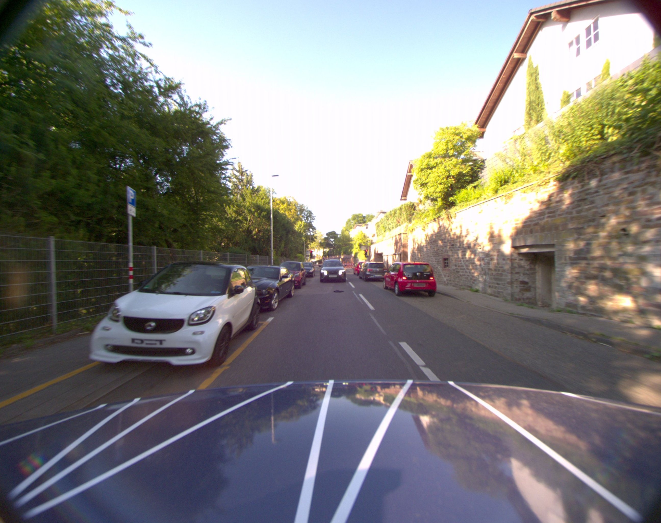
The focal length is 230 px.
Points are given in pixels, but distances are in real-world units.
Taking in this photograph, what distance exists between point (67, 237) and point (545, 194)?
12.7m

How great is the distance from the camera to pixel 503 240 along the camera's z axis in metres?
8.47

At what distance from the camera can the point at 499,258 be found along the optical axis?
28.8 ft

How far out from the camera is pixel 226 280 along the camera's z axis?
4201mm

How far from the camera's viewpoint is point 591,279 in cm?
569

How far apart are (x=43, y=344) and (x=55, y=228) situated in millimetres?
2241

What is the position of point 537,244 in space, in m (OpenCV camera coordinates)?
(6.28, -0.62, 7.09)

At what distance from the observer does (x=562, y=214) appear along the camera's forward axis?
6.32 m

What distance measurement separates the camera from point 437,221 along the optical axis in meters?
13.4

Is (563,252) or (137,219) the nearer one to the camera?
(563,252)

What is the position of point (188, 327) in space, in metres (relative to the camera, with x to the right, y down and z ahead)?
(-1.99, 0.87, 3.22)

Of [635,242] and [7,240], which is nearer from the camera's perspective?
[7,240]

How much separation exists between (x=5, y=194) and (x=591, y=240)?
12319 millimetres

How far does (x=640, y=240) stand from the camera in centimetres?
478

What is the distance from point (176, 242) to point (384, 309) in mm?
9424

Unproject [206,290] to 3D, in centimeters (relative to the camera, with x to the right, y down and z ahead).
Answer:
(-267, 56, 495)

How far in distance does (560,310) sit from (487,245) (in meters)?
3.53

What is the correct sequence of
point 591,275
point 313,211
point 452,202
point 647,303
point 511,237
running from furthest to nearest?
point 313,211
point 452,202
point 511,237
point 591,275
point 647,303

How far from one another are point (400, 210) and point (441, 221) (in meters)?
12.2

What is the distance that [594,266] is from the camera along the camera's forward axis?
18.5ft

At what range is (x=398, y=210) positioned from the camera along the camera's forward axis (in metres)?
24.7

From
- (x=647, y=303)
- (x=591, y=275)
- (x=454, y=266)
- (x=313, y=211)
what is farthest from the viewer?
(x=313, y=211)

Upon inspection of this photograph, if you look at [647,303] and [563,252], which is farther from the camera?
[563,252]
